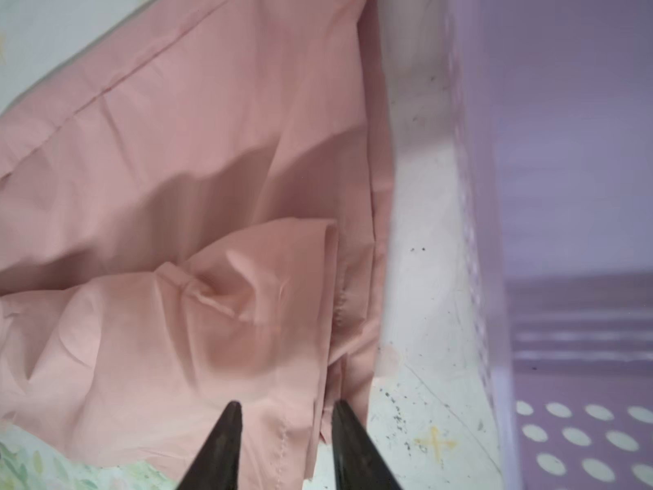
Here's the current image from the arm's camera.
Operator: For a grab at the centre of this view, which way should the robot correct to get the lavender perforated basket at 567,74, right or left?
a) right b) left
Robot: a) right
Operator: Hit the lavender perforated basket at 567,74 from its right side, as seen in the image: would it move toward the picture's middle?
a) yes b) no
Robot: a) yes
